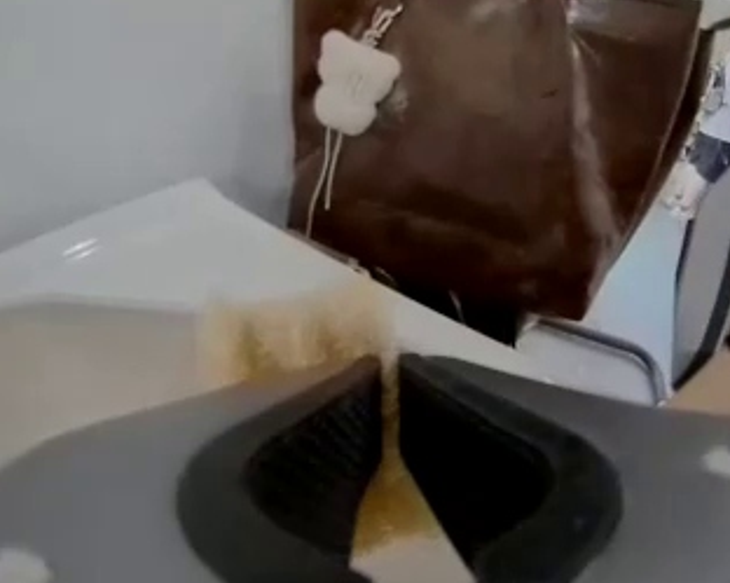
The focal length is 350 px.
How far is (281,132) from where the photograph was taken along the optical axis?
322 mm

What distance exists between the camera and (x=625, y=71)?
0.599 feet

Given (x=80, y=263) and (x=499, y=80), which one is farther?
(x=499, y=80)

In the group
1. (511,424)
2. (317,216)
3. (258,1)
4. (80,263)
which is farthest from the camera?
(317,216)

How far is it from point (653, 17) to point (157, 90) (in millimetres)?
372

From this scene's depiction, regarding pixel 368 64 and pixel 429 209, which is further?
pixel 429 209

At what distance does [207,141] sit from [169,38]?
9.1cm

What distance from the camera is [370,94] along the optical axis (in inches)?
9.56

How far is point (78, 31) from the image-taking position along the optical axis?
0.14 metres

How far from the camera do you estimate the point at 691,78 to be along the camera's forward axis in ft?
0.58

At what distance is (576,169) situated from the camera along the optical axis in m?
0.23

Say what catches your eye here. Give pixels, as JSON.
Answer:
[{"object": "sponge", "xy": [288, 338]}]

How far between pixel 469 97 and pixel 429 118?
0.04 meters

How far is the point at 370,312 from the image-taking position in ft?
0.41

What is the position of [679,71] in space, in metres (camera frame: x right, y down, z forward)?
(0.233, -0.143, 0.166)

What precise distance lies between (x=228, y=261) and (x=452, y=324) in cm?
13.5

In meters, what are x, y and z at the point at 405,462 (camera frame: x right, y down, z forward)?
(0.013, 0.059, 0.121)

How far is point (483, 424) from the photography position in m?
0.08
